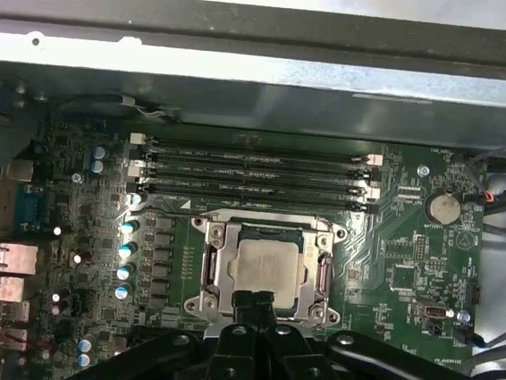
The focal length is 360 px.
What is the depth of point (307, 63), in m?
0.086
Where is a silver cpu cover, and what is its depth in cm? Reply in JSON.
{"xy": [246, 257], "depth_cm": 22.6}
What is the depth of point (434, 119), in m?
0.158
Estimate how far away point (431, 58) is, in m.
0.087
